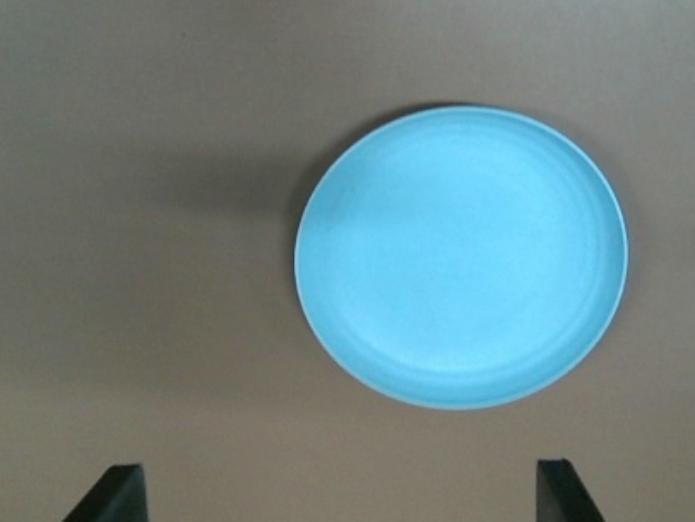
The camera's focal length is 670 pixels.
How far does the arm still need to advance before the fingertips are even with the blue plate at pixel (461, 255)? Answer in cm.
25.1cm forward.
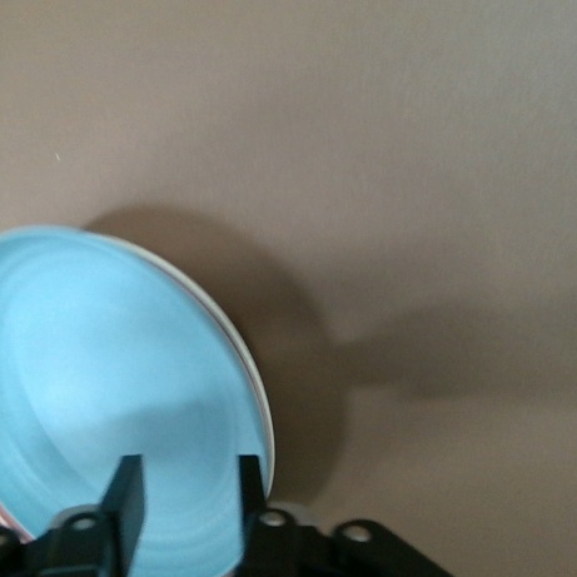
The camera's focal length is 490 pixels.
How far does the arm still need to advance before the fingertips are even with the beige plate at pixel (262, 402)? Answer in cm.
2.9cm forward.
